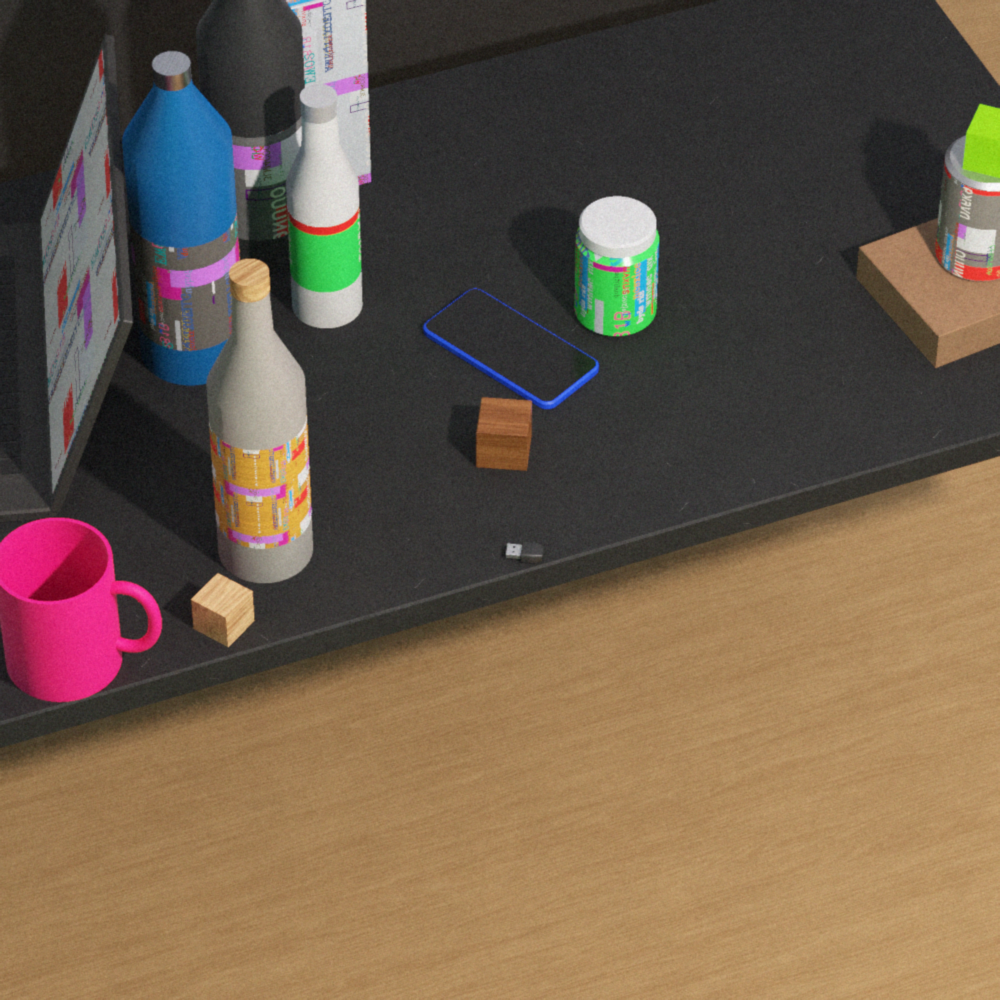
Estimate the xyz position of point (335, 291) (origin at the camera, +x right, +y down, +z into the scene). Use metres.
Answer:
(-0.138, -0.175, 3.340)

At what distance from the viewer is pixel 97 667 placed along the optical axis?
3064mm

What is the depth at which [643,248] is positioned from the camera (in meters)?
3.296

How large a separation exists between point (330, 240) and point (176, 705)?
1.028 meters

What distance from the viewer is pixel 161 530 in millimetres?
3203

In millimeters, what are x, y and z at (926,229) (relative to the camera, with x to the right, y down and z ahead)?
(365, -232, 3400)

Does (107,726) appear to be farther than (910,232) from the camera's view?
Yes

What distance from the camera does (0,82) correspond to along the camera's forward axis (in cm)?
363.7

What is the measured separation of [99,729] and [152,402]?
3.100 ft

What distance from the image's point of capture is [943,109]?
11.706ft

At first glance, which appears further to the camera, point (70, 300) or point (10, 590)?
point (70, 300)

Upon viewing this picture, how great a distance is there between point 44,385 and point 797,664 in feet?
3.955

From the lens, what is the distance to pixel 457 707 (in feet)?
13.797

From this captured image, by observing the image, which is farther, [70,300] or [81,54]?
[81,54]

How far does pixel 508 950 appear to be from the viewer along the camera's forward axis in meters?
3.981

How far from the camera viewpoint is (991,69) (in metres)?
4.939

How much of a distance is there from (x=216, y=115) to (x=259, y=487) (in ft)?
1.026
